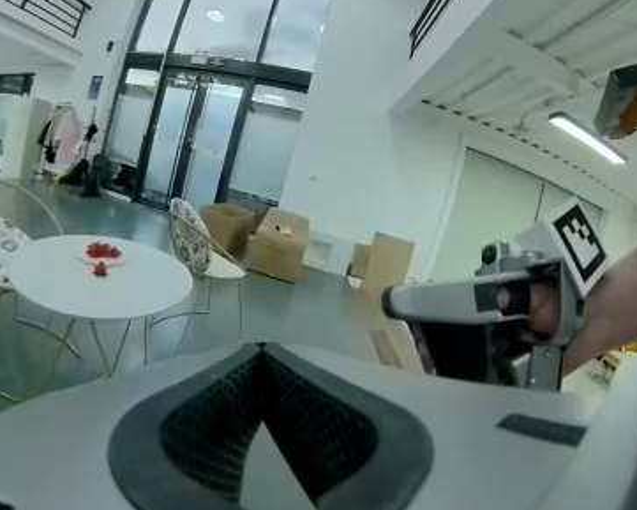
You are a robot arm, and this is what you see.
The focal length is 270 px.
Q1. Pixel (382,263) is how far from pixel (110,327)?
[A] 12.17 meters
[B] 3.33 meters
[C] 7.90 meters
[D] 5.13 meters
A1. [B]

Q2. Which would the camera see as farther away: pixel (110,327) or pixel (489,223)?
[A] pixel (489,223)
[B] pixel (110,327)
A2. [A]

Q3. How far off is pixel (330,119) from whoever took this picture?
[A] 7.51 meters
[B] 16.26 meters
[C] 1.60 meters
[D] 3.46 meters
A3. [D]

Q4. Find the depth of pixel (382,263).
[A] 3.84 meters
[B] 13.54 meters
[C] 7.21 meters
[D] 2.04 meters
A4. [A]

